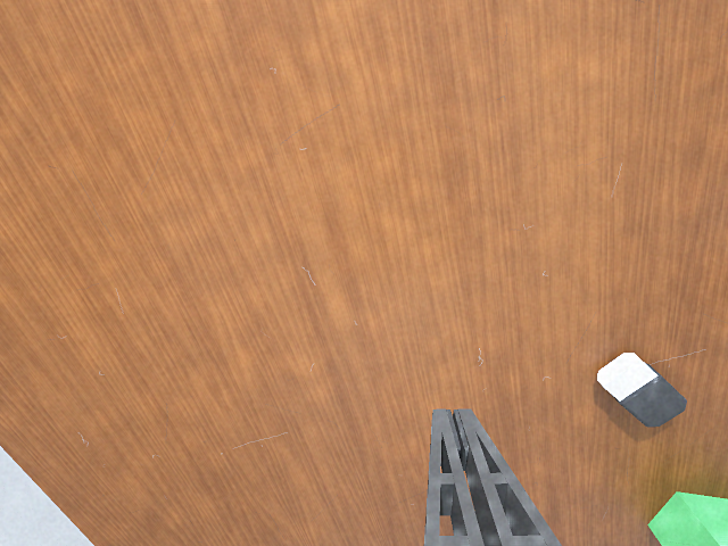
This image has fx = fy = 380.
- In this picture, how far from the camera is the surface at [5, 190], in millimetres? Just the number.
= 150
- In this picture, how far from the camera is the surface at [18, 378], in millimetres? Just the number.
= 190
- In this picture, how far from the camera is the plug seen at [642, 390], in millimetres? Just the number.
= 184
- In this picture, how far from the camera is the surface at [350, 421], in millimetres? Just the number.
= 206
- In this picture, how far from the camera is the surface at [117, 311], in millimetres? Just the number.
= 174
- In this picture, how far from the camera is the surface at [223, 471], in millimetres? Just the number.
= 221
